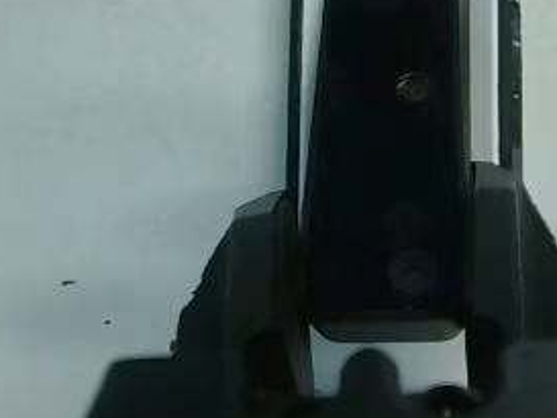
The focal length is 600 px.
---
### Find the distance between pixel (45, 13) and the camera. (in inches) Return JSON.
{"value_in": 6.9}

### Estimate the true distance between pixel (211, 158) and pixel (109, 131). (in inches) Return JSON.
{"value_in": 1.1}

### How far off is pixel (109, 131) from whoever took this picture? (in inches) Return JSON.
{"value_in": 6.5}

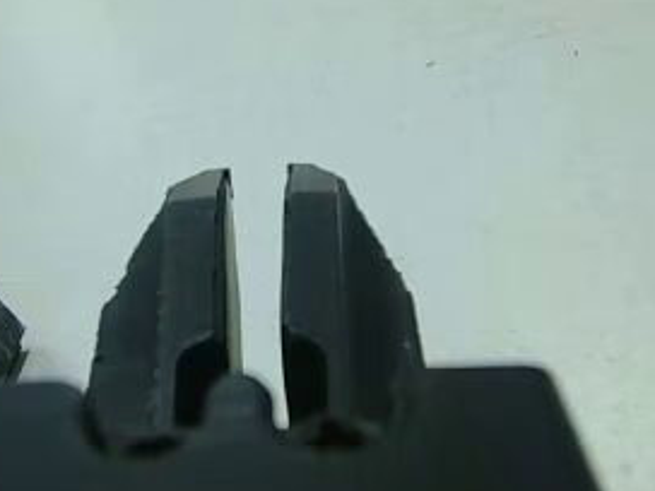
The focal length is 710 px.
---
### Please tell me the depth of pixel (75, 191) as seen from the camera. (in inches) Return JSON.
{"value_in": 10.6}

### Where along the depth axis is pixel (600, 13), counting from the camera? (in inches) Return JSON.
{"value_in": 10.2}

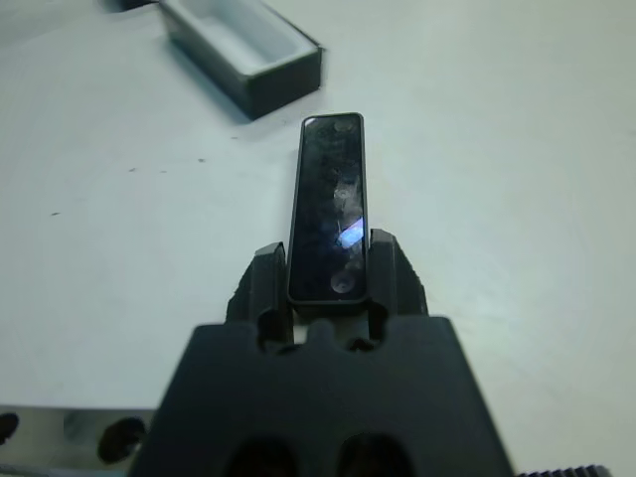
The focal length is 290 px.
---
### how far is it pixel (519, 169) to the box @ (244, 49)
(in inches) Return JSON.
{"value_in": 6.6}

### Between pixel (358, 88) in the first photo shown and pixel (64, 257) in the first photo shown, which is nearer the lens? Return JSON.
{"value": "pixel (358, 88) in the first photo shown"}

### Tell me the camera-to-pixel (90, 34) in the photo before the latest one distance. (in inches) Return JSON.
{"value_in": 14.7}

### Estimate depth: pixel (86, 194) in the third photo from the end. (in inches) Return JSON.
{"value_in": 6.5}

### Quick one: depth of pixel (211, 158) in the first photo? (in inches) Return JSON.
{"value_in": 6.2}

